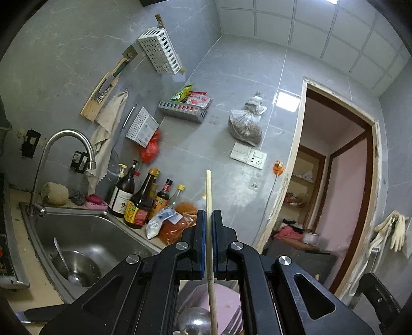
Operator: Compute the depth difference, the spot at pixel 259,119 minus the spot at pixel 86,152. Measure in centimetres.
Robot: 26.8
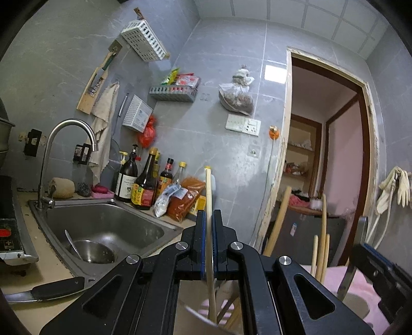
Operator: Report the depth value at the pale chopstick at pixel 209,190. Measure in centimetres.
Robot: 14.1
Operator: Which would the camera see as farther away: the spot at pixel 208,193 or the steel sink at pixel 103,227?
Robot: steel sink at pixel 103,227
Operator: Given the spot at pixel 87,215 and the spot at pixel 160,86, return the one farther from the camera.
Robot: spot at pixel 160,86
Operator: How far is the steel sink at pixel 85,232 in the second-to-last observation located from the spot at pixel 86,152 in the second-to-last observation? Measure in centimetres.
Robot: 29.3
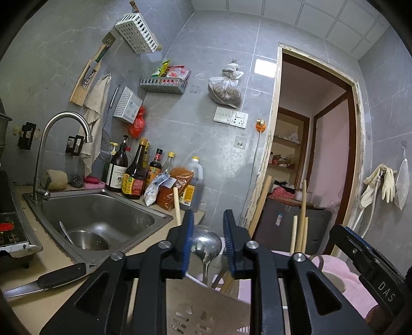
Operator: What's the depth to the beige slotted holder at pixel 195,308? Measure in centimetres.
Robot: 9.4
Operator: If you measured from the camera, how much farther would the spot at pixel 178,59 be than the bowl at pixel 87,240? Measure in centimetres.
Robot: 46.0
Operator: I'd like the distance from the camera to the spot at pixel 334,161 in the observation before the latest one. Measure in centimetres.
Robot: 138.5
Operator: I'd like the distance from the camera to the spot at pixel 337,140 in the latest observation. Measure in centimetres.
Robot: 118.2
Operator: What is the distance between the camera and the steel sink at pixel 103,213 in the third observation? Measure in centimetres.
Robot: 53.2
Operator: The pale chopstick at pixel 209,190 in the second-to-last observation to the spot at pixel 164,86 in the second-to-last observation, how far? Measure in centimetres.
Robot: 81.9
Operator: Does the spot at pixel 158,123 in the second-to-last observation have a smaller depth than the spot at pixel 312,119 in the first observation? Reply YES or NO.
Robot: YES.
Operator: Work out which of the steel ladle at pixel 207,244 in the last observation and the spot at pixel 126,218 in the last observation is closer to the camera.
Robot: steel ladle at pixel 207,244 in the last observation
